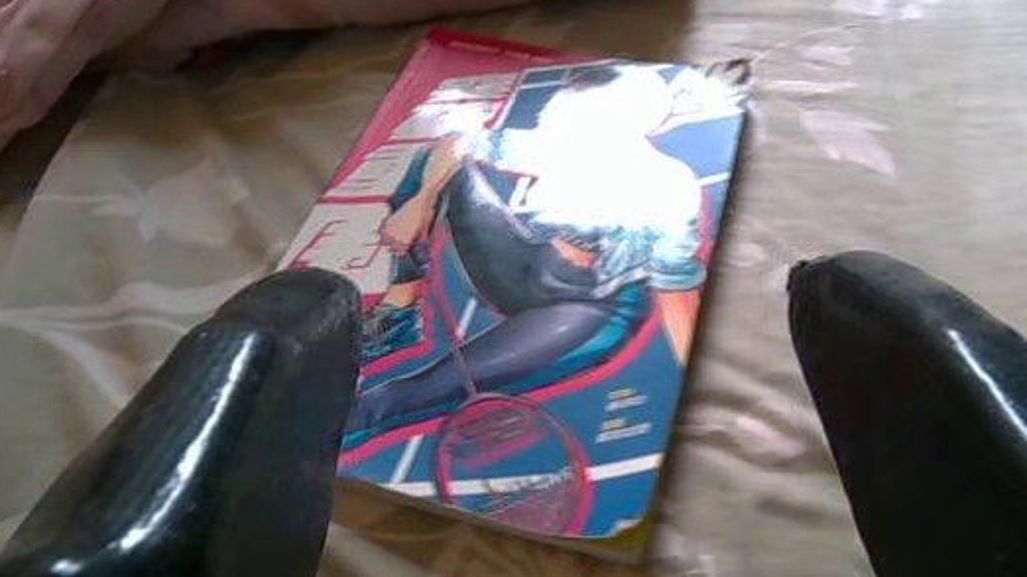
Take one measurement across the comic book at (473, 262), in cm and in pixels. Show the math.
Real span ≈ 14.7 cm
Edge pixels: (305, 223), (696, 315)
Span in the image = √((696 − 305)² + (315 − 223)²) = 402 px
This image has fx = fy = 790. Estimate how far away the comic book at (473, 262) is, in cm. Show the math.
Depth = focal length × real span ÷ span in the image = 790 × 14.7 ÷ 402 = 28.9 cm
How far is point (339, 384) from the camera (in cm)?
9.1
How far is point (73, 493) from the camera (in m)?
0.057
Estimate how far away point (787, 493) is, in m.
0.236
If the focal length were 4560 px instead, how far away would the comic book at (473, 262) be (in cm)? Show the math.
Depth = focal length × real span ÷ span in the image = 4560 × 14.7 ÷ 402 = 166.7 cm
